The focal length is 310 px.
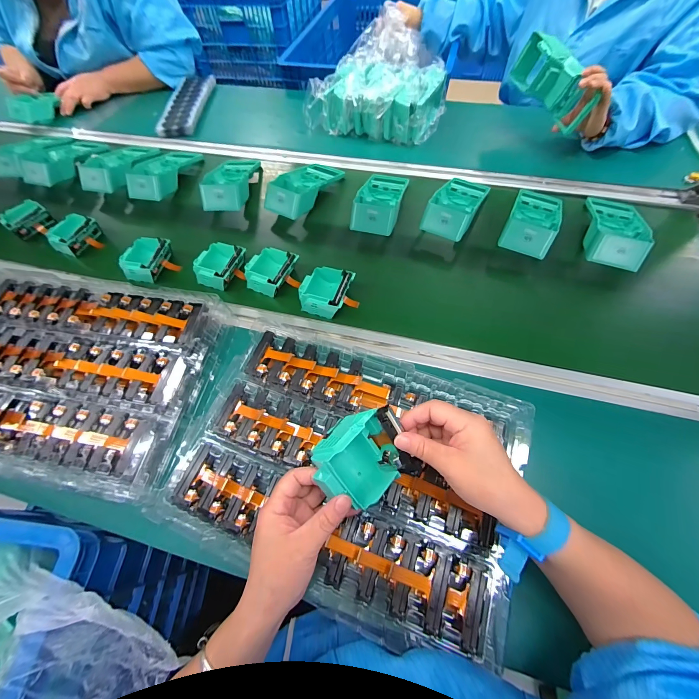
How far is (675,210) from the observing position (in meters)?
0.61

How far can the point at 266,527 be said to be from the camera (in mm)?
270

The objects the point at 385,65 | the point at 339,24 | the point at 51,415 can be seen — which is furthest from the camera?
the point at 339,24

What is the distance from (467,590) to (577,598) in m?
0.09

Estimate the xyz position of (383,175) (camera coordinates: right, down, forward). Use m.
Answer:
(0.075, -0.376, 0.662)

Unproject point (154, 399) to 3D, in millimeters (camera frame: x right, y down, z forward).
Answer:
(-242, 62, 380)

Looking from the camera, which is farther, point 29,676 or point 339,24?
point 339,24

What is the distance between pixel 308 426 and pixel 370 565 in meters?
0.16

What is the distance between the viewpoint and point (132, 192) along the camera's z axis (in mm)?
625

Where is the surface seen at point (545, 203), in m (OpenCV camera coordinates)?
(0.383, -0.286, 0.599)

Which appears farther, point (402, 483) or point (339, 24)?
point (339, 24)

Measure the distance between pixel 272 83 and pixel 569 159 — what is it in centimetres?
142.9

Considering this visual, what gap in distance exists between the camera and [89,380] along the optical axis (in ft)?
1.31

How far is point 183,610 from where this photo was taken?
1.776 ft

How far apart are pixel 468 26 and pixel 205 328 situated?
1148 millimetres

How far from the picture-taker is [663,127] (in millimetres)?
656

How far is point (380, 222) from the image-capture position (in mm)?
549

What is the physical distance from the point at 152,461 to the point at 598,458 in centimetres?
75.4

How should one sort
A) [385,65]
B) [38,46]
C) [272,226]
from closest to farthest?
1. [272,226]
2. [385,65]
3. [38,46]

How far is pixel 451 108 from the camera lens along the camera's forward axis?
32.69 inches

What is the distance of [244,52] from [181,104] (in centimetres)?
97.3

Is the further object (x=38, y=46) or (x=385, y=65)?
(x=38, y=46)

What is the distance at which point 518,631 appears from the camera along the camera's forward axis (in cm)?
30.7
